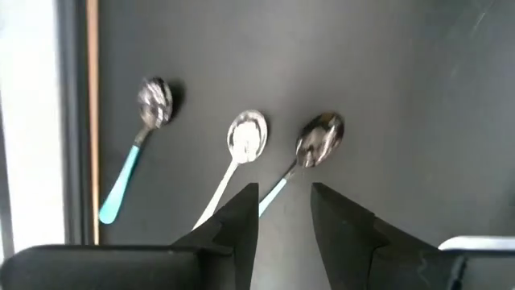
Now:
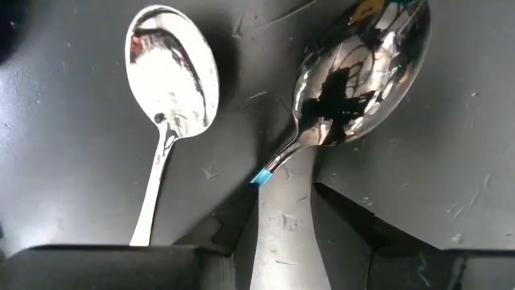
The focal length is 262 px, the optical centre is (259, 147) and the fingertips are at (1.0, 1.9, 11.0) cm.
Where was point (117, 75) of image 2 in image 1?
[218, 135]
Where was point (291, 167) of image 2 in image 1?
[293, 179]
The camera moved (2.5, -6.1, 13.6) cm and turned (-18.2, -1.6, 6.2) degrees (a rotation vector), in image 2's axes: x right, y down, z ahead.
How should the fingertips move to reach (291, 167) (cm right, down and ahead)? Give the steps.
Same point in image 1: (293, 179)
Lens distortion: small
Without the rotation = (293, 179) rotated by (18.2, 1.6, -6.2) degrees = (300, 91)
Shift in y = 91 − 167 = -76 px
Pixels from centre = 91 − 147 = -56 px
Depth = (focal length × move down − pixels from centre × move ahead) / shift = (262 × (-6.1) − (-56) × 13.6) / (-76) = (-1598.2 − (-761.6)) / (-76) = -836.6 / (-76) = 11.0 cm
Right of the camera = (x − centre x) × depth / focal length = (291 − 259) × 11.0 / 262 = 1.3 cm
Down from the camera = (y − centre y) × depth / focal length = (167 − 147) × 11.0 / 262 = 0.8 cm
From the fingertips = (right, down, depth) − fingertips = (1.3, 0.8, 11.0) − (1.0, 1.9, 11.0) = (0.3, -1.1, 0.0) cm
Between the fingers? yes
